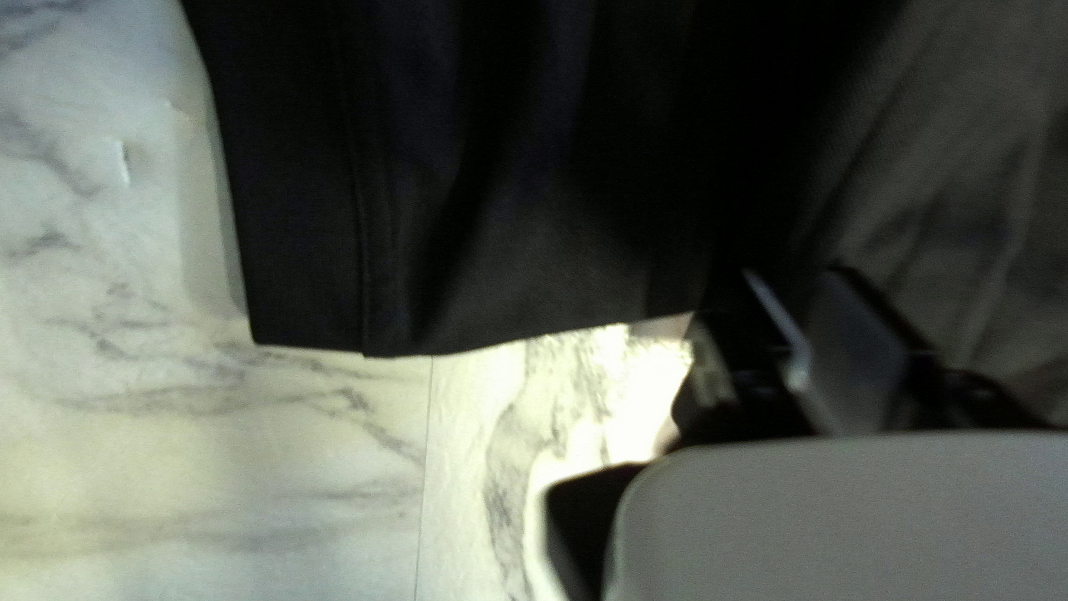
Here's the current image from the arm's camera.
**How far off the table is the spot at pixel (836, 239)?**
16 mm.

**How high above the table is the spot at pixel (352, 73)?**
0 mm.

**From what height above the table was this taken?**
147 mm.

